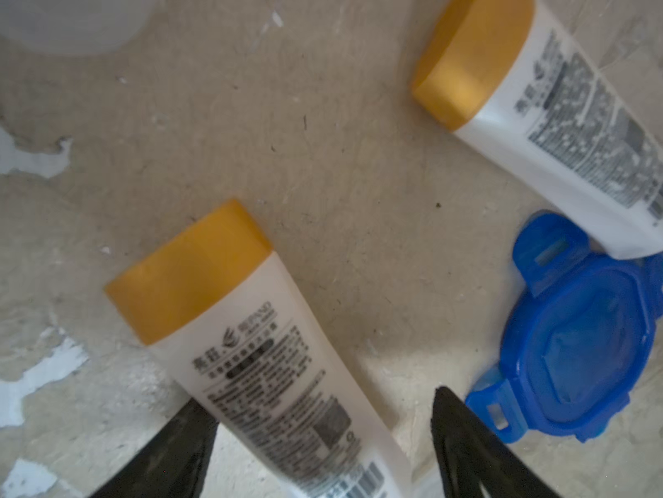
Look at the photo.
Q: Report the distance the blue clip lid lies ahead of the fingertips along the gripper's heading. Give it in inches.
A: 1.4
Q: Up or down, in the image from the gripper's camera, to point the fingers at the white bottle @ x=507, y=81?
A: up
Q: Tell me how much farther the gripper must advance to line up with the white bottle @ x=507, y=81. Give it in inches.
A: 1.1
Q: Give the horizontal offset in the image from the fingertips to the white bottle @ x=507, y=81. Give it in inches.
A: right by 2.0
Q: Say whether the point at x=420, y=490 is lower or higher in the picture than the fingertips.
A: lower
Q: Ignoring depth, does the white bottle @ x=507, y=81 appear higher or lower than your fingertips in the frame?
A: higher
